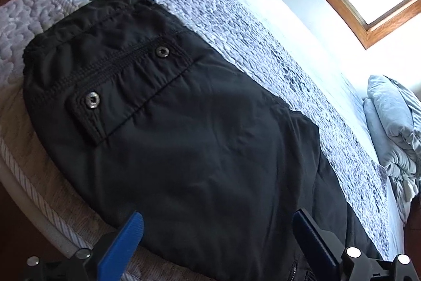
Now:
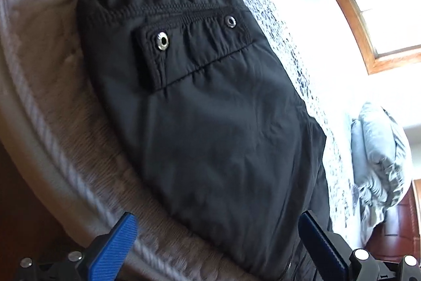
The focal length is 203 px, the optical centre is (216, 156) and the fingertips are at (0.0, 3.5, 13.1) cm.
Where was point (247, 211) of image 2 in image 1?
[221, 230]
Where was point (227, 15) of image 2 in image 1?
[158, 47]
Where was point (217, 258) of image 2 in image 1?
[204, 280]
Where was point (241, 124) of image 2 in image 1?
[197, 147]
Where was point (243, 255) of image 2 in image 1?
[227, 274]
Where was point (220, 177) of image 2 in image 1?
[182, 204]
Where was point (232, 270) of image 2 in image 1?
out of view
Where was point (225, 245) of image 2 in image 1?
[201, 267]
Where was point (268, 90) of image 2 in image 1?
[224, 103]
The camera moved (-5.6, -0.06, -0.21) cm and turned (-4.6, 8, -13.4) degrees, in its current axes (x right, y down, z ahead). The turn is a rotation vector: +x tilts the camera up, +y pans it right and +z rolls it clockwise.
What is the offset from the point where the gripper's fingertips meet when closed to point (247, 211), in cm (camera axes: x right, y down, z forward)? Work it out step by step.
In image 1: (221, 230)
Lens distortion: small
Corrected for the turn = (221, 230) rotated by (4.6, -8, 13.4) degrees = (178, 209)
Disparity in x = 178 − 247 = -69 px
Pixels from centre = 178 − 216 = -38 px
Depth = (focal length × move right − pixels from centre × move ahead) / disparity = (203 × (-5.6) − (-38) × (-0.21)) / (-69) = (-1136.8 − 7.98) / (-69) = -1144.78 / (-69) = 16.6 cm
Right of the camera ≈ 2.6 cm
Down from the camera ≈ 4.7 cm
From the fingertips = (right, down, depth) − fingertips = (2.6, 4.7, 16.6) − (0.0, 3.5, 13.1) = (2.6, 1.2, 3.5) cm
Would the fingertips close on that exact spot? no
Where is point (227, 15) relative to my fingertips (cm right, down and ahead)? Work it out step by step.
In image 1: (158, 47)
Lens distortion: too large to triangulate
Depth by eye ≈ 14.4 cm
Right of the camera ≈ 0.9 cm
Down from the camera ≈ -12.1 cm
From the fingertips = (right, down, depth) − fingertips = (0.9, -12.1, 14.4) − (0.0, 3.5, 13.1) = (0.9, -15.6, 1.3) cm
Would the fingertips close on that exact spot? no
